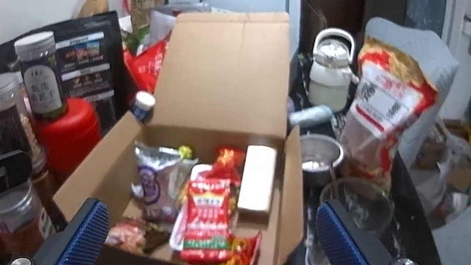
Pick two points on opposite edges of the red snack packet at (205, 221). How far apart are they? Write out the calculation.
True size ≈ 5.3 cm
Edge pixels: (186, 221), (229, 221)
Size in pixels = 229 - 186 = 43 px
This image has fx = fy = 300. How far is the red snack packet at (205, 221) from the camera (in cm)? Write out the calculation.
Distance from the camera = focal length * true size / size in pixels = 300 * 5.3 / 43 = 37.0 cm
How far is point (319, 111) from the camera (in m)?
0.635
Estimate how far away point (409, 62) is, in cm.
35.5
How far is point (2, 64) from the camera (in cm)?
41.6
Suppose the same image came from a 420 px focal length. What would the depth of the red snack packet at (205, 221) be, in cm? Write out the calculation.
Distance from the camera = focal length * true size / size in pixels = 420 * 5.3 / 43 = 51.8 cm
